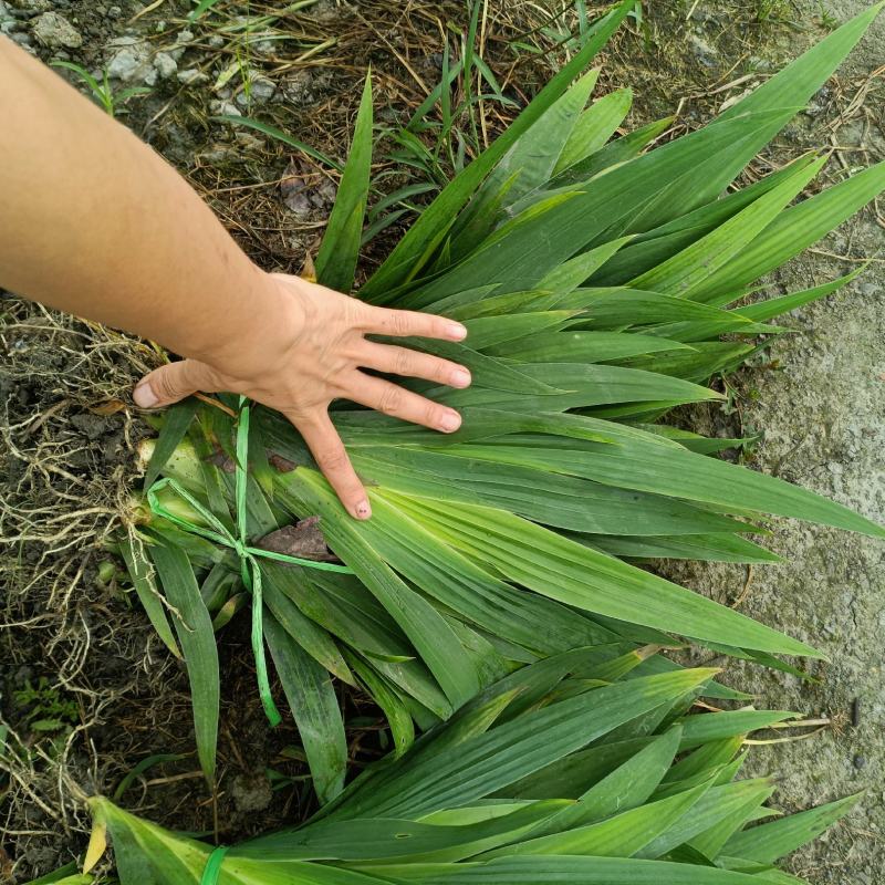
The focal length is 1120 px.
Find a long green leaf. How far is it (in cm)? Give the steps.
Position in the image: (349, 206)
Endpoints: (333, 288), (371, 80)
Size in pixels = √((371 − 333)² + (288 − 80)²) = 211 px
Actual size ≈ 13.0 cm
Depth = focal length × actual size / size in pixels = 1120 × 13.0 / 211 = 69.0 cm
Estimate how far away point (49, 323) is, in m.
0.730
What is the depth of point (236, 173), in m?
0.828
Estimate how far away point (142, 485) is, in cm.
73.8
